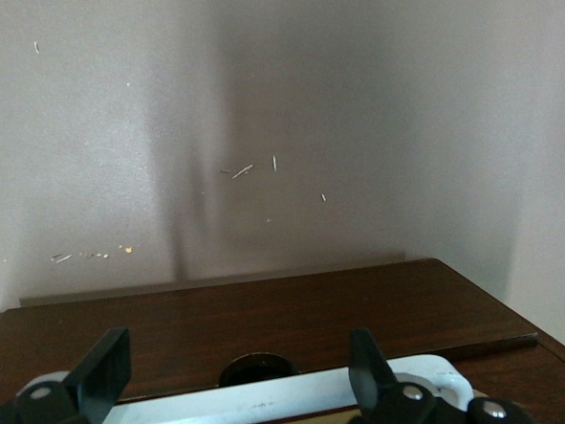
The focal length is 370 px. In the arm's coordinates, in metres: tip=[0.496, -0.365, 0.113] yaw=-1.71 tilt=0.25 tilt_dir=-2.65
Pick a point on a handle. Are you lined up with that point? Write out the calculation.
Handle: at (269, 400)
Going straight down, the gripper lands at: (238, 338)
Gap right in the picture ≈ 0.007 m
Gap up in the picture ≈ -0.002 m
Picture right, in the arm's axes = (cos(yaw), sin(yaw)) = (cos(-1.71), sin(-1.71)) = (-0.139, -0.990)
Picture up, in the arm's axes = (-sin(yaw), cos(yaw)) = (0.990, -0.139)
Move = gap right * picture right + gap up * picture up = 0.007 * (-0.139, -0.990) + (-0.002) * (0.990, -0.139) = (-0.003, -0.007) m
New position = tip + move = (0.496, -0.365) + (-0.003, -0.007) = (0.493, -0.372) m
Distance to move = sqrt((-0.003)^2 + (-0.007)^2) = 0.008 m
Lined up (within 0.02 m)? 0.008 < 0.02, so yes
